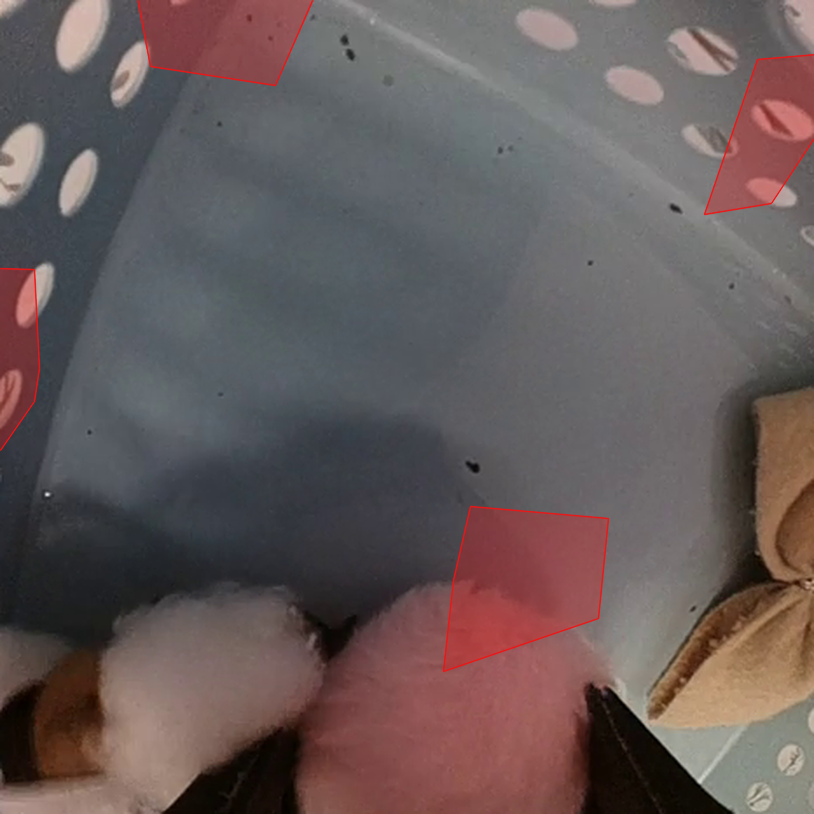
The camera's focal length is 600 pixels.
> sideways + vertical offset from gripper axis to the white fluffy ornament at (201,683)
Needs 32 millimeters left and 24 millimeters up to point at the white fluffy ornament at (201,683).
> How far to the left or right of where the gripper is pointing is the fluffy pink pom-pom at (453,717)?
Around 2 millimeters right.
